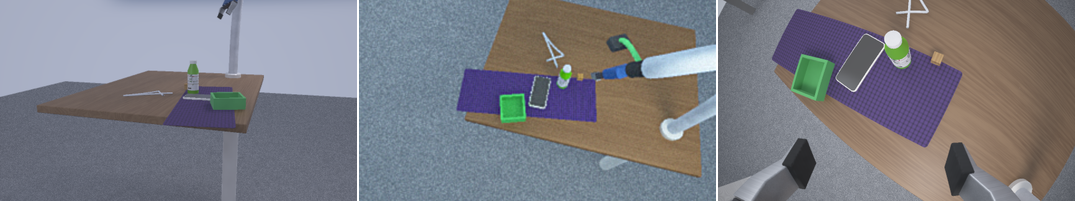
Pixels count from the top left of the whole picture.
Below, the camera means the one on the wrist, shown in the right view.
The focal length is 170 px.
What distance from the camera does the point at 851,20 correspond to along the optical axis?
1.462ft

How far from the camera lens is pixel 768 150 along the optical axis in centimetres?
151.7

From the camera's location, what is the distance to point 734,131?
5.427 feet

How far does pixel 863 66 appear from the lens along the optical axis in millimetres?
423

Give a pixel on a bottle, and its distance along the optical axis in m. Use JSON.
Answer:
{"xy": [897, 49], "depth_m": 0.300}

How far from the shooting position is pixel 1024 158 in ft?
1.175

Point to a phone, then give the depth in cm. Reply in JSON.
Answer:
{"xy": [860, 62], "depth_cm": 42.5}

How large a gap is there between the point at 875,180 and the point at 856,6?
1291 millimetres

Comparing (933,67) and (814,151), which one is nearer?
(933,67)

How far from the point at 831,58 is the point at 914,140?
31.8 centimetres

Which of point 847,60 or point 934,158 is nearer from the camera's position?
point 934,158

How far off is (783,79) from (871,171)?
109.4 cm

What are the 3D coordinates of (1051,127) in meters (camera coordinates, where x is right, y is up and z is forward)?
(0.454, -0.079, 0.346)

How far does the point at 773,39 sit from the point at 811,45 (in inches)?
67.67

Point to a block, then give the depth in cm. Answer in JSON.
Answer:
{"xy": [936, 58], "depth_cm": 38.1}

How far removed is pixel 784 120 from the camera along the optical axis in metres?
1.484

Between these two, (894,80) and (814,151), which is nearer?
(894,80)

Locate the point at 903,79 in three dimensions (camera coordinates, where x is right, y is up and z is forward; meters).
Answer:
(0.017, 0.053, 0.415)

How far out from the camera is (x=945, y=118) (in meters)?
0.398

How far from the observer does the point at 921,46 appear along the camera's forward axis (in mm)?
413

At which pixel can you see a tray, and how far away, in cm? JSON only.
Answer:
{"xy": [812, 77], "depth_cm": 45.2}
